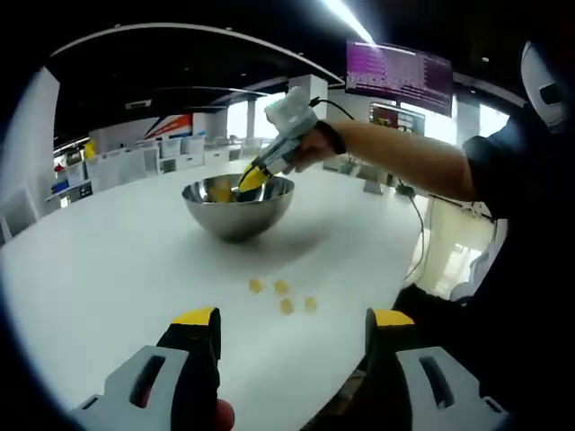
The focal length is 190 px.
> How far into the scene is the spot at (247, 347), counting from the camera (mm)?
146
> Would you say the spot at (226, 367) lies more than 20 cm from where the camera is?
nope
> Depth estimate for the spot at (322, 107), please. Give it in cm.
410.8
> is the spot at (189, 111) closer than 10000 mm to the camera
yep
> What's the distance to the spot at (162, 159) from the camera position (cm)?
183.7
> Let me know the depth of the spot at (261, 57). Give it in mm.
2829
